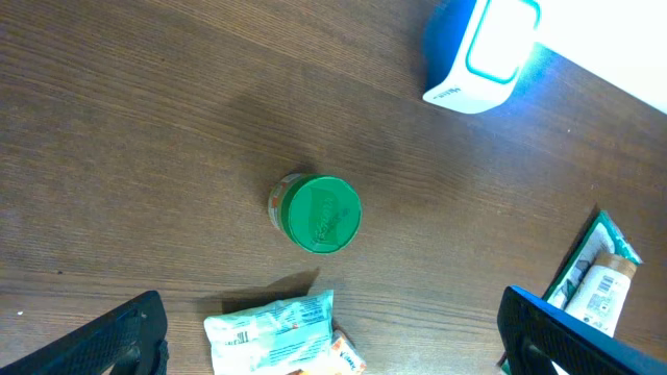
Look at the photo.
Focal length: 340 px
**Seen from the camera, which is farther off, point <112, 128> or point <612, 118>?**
Probably point <612, 118>.

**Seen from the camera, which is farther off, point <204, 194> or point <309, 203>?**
Probably point <204, 194>.

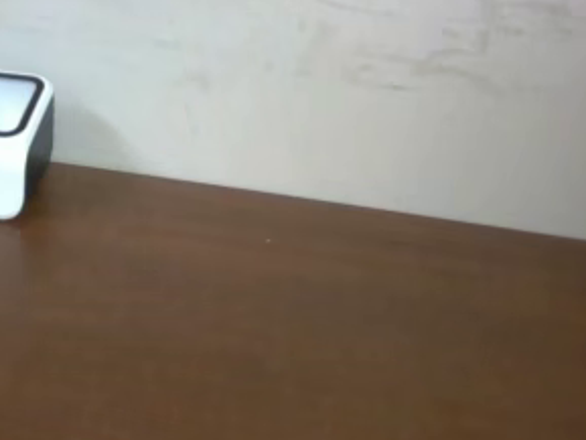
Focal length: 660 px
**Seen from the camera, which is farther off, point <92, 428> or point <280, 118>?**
Probably point <280, 118>.

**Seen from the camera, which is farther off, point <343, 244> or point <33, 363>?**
Probably point <343, 244>.

